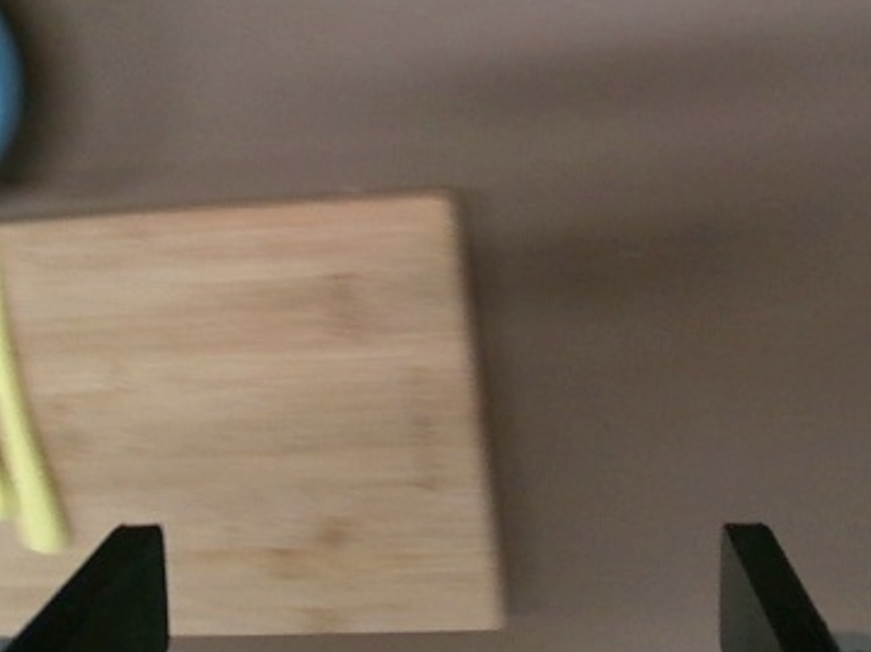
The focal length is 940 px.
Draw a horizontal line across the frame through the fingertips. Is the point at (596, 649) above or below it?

below

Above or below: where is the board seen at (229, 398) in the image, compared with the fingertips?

above

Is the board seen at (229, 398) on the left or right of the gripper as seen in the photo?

left

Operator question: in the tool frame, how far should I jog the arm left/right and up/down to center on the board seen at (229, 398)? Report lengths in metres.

0.127 m to the left / 0.068 m down

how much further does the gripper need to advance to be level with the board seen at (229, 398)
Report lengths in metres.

approx. 0.297 m

